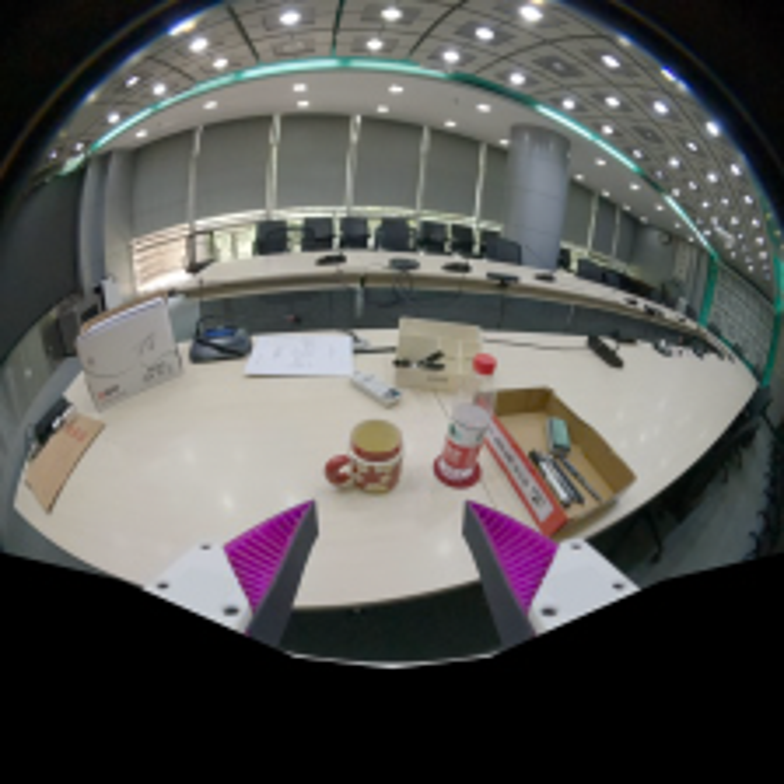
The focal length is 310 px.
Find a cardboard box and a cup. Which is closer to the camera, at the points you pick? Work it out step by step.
Cardboard box: at (519, 428), depth ≈ 64.7 cm
Cup: at (372, 460), depth ≈ 43.9 cm
Compare the depths: 43.9 < 64.7
Closer to the camera: cup
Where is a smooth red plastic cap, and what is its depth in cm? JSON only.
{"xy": [484, 362], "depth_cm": 38.6}
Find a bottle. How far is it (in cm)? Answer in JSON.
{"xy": [474, 404], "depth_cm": 41.6}
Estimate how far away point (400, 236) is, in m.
4.447
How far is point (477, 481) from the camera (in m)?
0.519
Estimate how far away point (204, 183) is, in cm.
331.2
